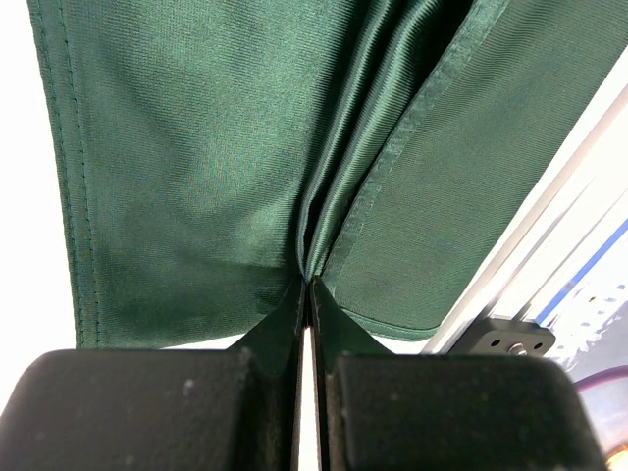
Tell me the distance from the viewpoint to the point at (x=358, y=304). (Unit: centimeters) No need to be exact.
Approximately 15 cm.
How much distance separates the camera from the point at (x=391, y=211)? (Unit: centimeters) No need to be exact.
Approximately 13 cm.
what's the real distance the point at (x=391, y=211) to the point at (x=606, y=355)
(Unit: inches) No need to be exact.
Approximately 11 in.
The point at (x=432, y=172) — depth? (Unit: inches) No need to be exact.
Approximately 5 in.
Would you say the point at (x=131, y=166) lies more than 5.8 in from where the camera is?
Nope.
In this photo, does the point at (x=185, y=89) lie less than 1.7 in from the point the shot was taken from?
Nope.
